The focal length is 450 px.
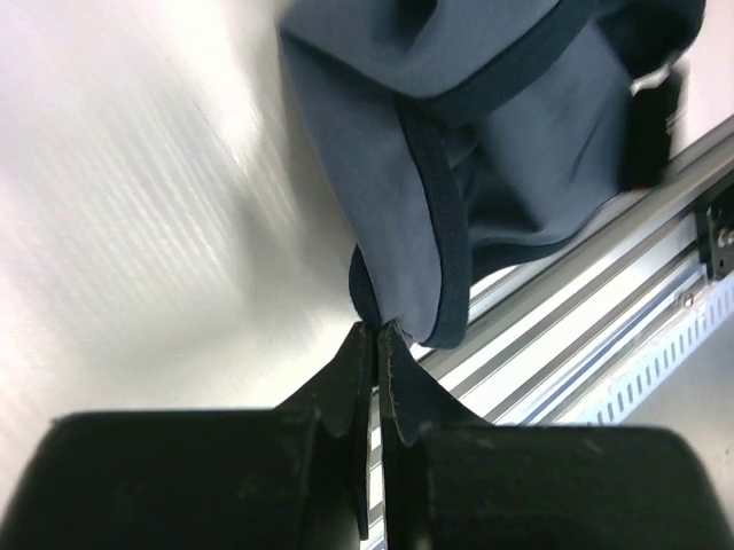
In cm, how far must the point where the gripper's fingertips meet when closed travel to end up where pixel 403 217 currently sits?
4.0

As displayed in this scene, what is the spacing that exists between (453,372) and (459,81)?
0.497ft

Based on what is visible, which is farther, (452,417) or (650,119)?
(650,119)

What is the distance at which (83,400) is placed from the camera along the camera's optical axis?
0.154 m

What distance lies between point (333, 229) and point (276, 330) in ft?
0.156

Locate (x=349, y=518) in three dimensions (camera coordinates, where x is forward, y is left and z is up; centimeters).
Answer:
(6.6, 0.3, -3.6)

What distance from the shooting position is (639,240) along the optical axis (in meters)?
0.294

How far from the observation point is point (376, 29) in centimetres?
14.0

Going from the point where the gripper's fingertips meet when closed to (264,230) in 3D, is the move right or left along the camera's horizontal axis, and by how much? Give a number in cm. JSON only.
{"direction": "left", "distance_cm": 4.3}

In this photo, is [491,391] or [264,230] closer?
[264,230]

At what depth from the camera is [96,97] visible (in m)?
0.139

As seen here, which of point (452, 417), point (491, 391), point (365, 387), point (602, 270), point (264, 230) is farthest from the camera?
point (602, 270)

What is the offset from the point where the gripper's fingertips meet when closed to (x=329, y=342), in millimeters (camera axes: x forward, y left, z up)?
(48, 20, -10)

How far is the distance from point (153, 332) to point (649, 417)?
13.83 inches

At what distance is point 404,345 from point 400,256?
0.125 ft

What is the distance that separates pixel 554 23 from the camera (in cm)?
12.6

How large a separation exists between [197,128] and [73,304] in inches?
2.83

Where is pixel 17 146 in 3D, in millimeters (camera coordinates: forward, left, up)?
(132, 106, 39)

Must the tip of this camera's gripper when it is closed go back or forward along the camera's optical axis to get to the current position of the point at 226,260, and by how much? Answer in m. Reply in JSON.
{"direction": "forward", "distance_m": 0.019}

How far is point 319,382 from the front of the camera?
94 mm

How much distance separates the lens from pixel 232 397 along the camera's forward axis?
18.0 cm

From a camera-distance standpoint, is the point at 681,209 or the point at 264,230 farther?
the point at 681,209

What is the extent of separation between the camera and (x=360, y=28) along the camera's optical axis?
142 millimetres

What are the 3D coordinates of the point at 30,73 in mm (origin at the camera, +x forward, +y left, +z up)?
(130, 101, 59)

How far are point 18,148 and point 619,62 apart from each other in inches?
8.27

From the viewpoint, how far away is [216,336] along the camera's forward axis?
0.172 meters

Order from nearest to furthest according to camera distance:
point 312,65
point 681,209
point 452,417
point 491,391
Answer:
1. point 452,417
2. point 312,65
3. point 491,391
4. point 681,209
